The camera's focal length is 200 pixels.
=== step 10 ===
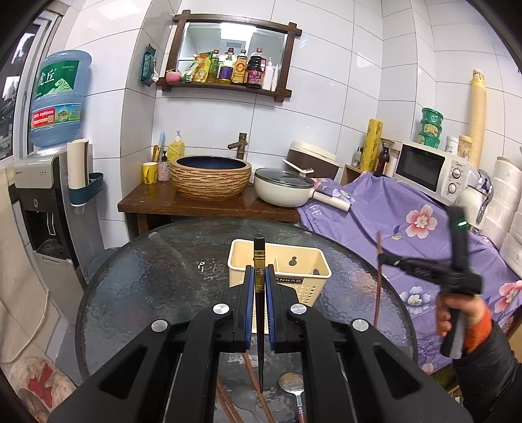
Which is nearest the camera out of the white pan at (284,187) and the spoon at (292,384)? the spoon
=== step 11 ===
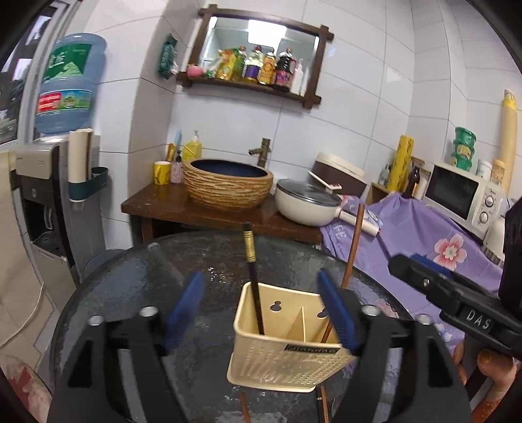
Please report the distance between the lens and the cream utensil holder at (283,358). approximately 0.164m
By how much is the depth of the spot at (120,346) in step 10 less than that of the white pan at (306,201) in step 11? 0.489m
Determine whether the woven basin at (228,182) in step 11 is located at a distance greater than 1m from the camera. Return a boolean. false
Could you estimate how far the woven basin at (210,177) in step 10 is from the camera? approximately 0.760m
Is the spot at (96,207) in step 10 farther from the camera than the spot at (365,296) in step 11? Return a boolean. true
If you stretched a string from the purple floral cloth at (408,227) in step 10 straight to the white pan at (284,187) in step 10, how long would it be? approximately 0.606m
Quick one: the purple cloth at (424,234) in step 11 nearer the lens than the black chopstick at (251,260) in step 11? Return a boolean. false
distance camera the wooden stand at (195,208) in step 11 approximately 0.733m
